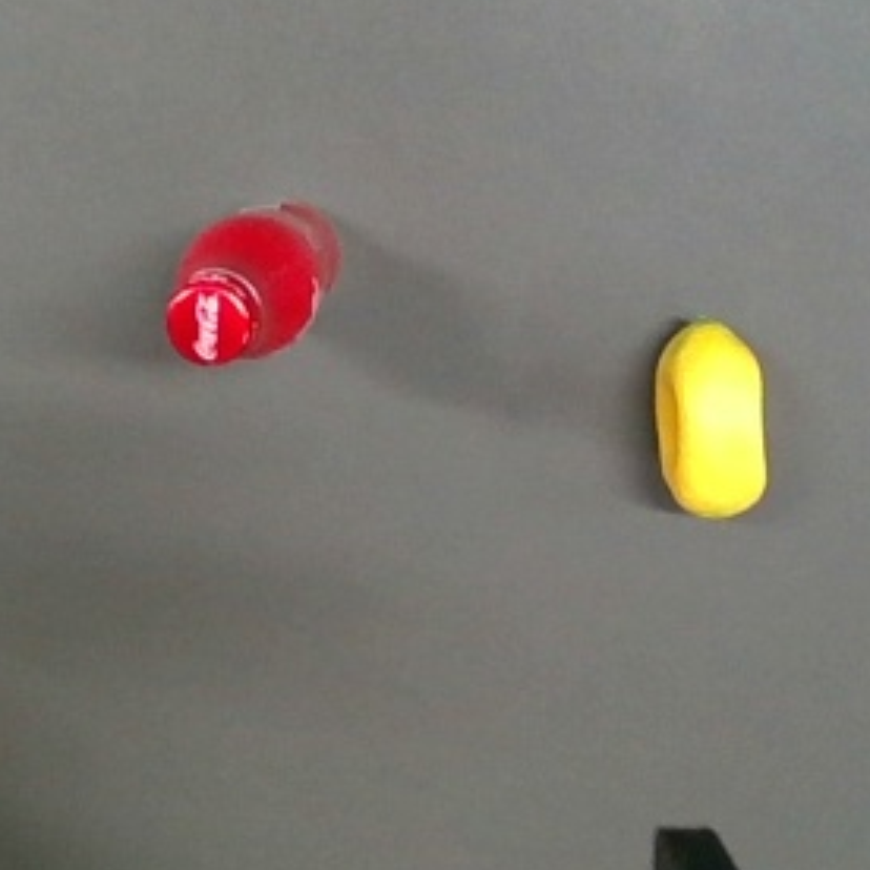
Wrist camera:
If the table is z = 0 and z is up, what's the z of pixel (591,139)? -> It's 0.0 cm up.
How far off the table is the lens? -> It's 54.5 cm up.
